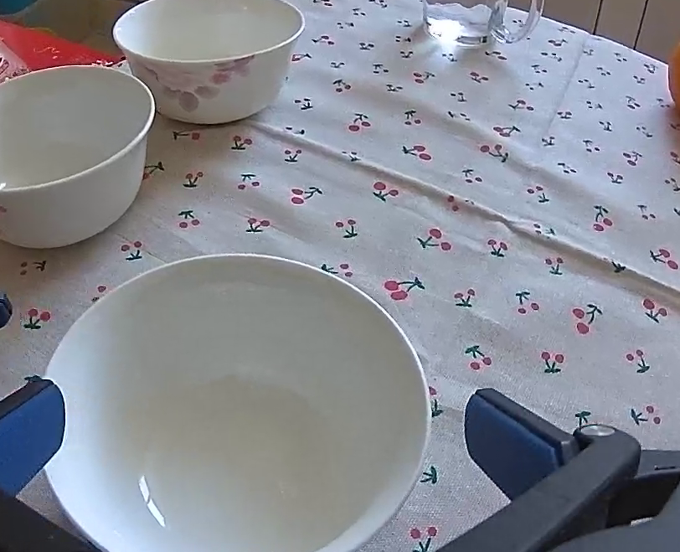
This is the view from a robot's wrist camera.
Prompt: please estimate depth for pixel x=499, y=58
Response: 17.3 inches from the camera.

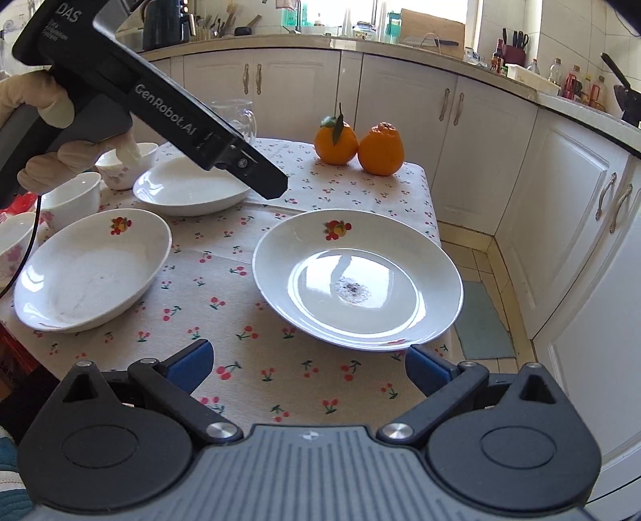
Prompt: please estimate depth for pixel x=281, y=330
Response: 9.0 inches from the camera.

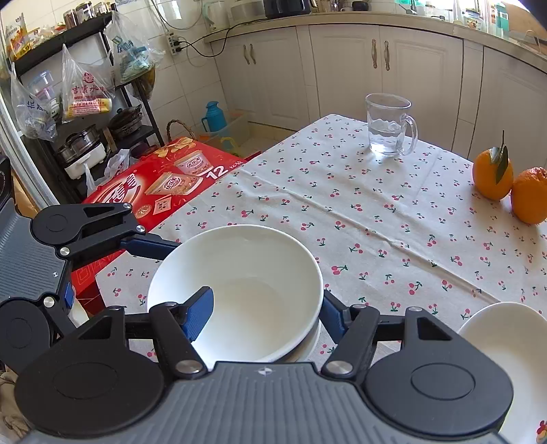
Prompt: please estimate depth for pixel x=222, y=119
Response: 61.9 inches from the camera.

